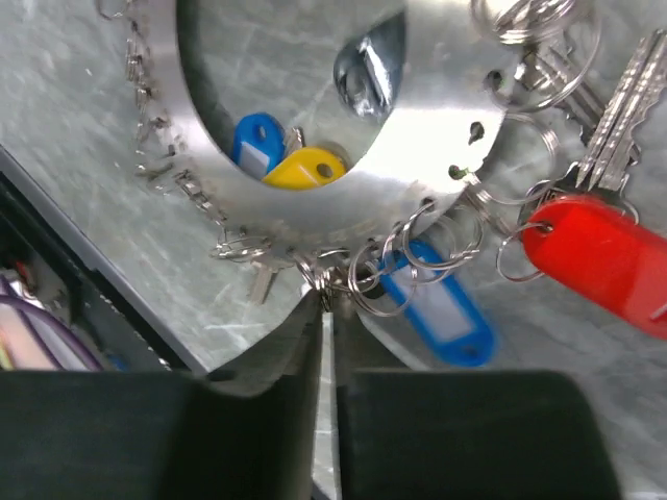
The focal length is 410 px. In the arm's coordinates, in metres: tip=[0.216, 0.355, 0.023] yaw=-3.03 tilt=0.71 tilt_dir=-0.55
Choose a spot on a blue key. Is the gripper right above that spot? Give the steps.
Blue key: pixel (257, 151)
Going straight down, the gripper lands at: (341, 286)
Gap right in the image ≈ -0.032 m
Gap up in the image ≈ 0.050 m
Image right, in the arm's axes = (cos(yaw), sin(yaw)) = (cos(-3.03), sin(-3.03)) = (-0.994, -0.111)
Image up, in the arm's axes = (-sin(yaw), cos(yaw)) = (0.111, -0.994)
Move = gap right * image right + gap up * image up = -0.032 * (-0.994, -0.111) + 0.050 * (0.111, -0.994) = (0.037, -0.046) m
Target = tip + move = (0.216, 0.355) + (0.037, -0.046) = (0.253, 0.309) m
Distance to move = sqrt(0.037^2 + (-0.046)^2) = 0.059 m
Lined up (within 0.02 m)? 0.059 >= 0.02, so no
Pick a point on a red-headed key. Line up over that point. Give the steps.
Red-headed key: pixel (594, 250)
Going straight down, the gripper lands at: (341, 286)
Gap right in the image ≈ 0.076 m
Gap up in the image ≈ 0.040 m
Image right, in the arm's axes = (cos(yaw), sin(yaw)) = (cos(-3.03), sin(-3.03)) = (-0.994, -0.111)
Image up, in the arm's axes = (-sin(yaw), cos(yaw)) = (0.111, -0.994)
Move = gap right * image right + gap up * image up = 0.076 * (-0.994, -0.111) + 0.040 * (0.111, -0.994) = (-0.071, -0.048) m
Target = tip + move = (0.216, 0.355) + (-0.071, -0.048) = (0.145, 0.307) m
Distance to move = sqrt((-0.071)^2 + (-0.048)^2) = 0.086 m
Lined up before the move (within 0.02 m)? 0.086 >= 0.02, so no
